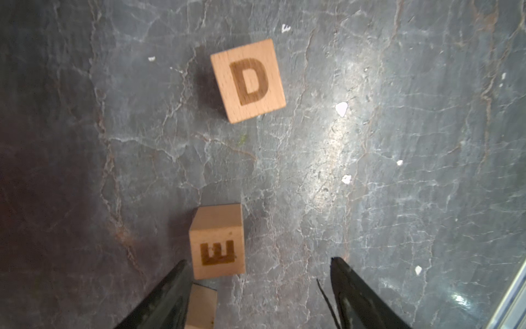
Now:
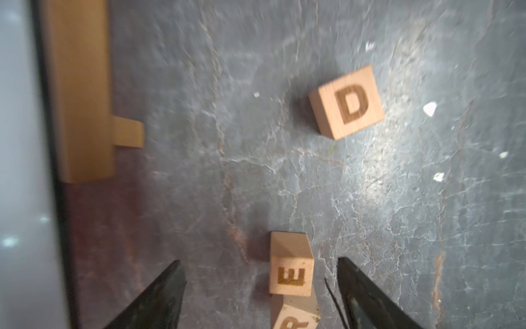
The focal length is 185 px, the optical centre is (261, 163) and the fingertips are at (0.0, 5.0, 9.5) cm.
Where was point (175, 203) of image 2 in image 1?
[29, 191]
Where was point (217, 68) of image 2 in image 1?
[95, 11]
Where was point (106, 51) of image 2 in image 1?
out of view
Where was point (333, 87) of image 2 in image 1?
[229, 58]
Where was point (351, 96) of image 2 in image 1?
[249, 72]
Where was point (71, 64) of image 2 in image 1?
out of view
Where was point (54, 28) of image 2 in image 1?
out of view
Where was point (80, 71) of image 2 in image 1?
out of view
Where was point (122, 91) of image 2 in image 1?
out of view
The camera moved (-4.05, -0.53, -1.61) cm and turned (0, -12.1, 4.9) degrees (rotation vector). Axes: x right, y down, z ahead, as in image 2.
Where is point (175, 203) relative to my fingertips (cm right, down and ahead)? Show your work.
Same point in image 1: (29, 191)
Lens distortion: small
Without the rotation = (29, 191) rotated by (0, 12.1, -4.9) degrees = (112, 200)
Disparity in x = 112 − 175 = -63 px
Pixels from centre = 112 − 261 = -149 px
Depth = (focal length × move right − pixels from centre × move ahead) ÷ disparity = (185 × (-4.05) − (-149) × (-1.61)) ÷ (-63) = (-749.25 − 239.89) ÷ (-63) = -989.14 ÷ (-63) = 15.7 cm
Right of the camera ≈ -7.2 cm
Down from the camera ≈ 3.2 cm
Offset = (right, down, depth) − fingertips = (-7.2, 3.2, 15.7) − (0.0, 5.0, 9.5) = (-7.2, -1.8, 6.2) cm
If I closed now, would that point be between the fingertips? no
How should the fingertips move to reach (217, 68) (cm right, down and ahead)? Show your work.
Same point in image 1: (95, 11)
Lens distortion: small
Without the rotation = (95, 11) rotated by (0, 12.1, -4.9) degrees = (145, 44)
Disparity in x = 145 − 217 = -72 px
Pixels from centre = 145 − 261 = -116 px
Depth = (focal length × move right − pixels from centre × move ahead) ÷ disparity = (185 × (-4.05) − (-116) × (-1.61)) ÷ (-72) = (-749.25 − 186.76) ÷ (-72) = -936.01 ÷ (-72) = 13.0 cm
Right of the camera ≈ -3.1 cm
Down from the camera ≈ -6.3 cm
Offset = (right, down, depth) − fingertips = (-3.1, -6.3, 13.0) − (0.0, 5.0, 9.5) = (-3.1, -11.3, 3.5) cm
If I closed now, would that point be between the fingertips? no
